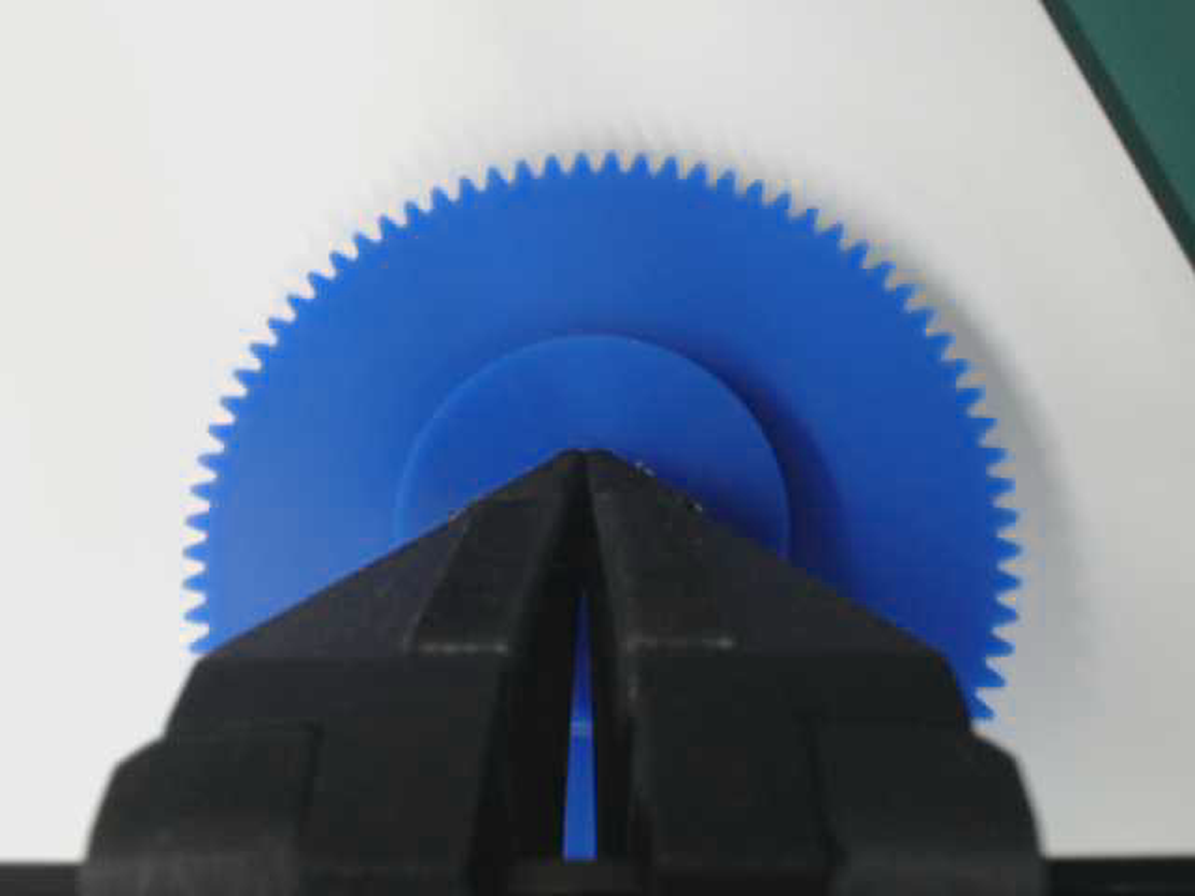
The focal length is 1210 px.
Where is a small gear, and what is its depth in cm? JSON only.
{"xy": [372, 488], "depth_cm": 17.2}
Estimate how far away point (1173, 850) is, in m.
0.174
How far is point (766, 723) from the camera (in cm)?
7.4
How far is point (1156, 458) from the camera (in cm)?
18.2
